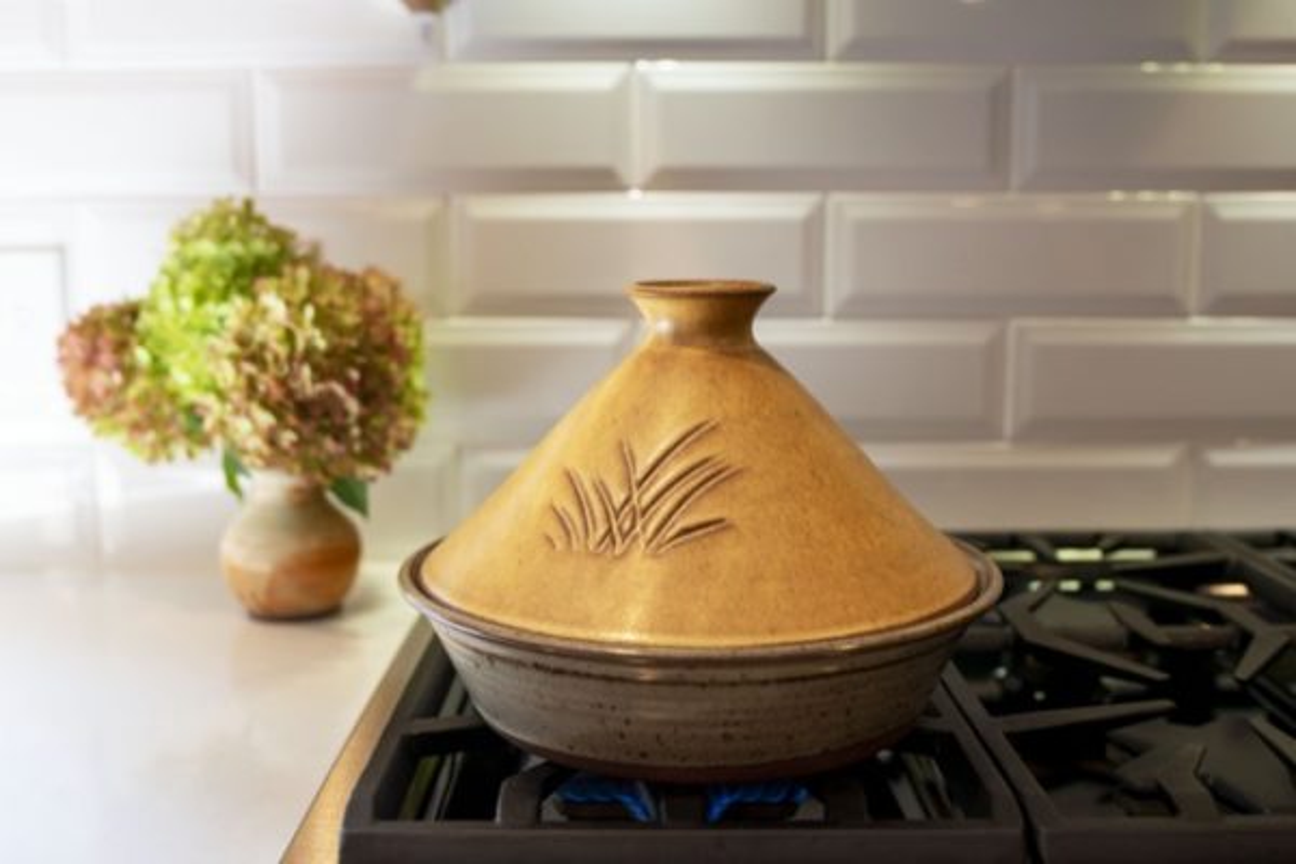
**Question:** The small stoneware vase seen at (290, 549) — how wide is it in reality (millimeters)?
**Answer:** 99

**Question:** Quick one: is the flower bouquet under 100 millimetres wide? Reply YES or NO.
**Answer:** NO

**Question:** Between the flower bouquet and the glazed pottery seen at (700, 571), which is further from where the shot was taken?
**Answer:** flower bouquet

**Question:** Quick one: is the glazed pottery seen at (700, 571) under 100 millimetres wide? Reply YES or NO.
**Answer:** NO

